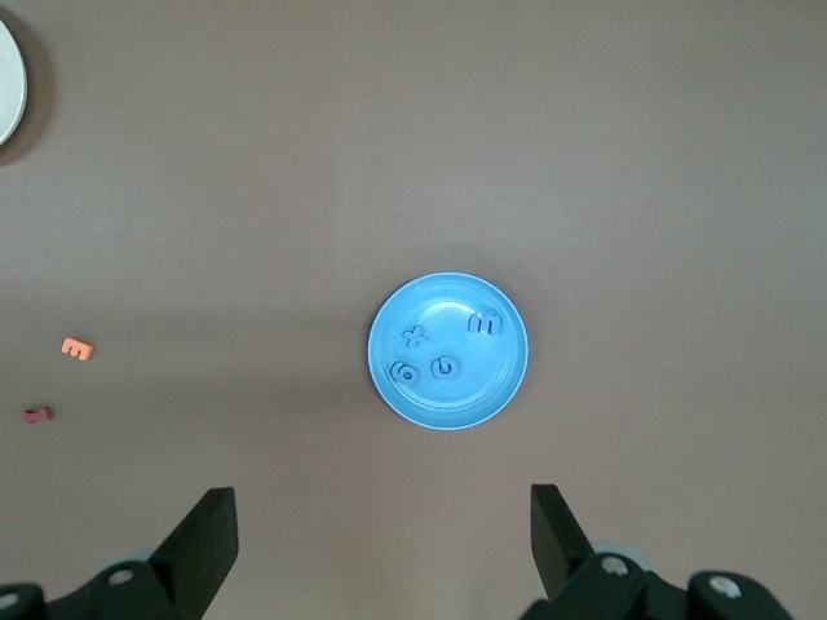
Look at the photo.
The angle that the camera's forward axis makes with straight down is 6°.
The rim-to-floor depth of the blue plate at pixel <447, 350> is 2 cm.
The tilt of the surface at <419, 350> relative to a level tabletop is 1°.
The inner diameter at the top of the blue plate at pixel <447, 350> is 19 cm.
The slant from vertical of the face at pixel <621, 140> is 90°.
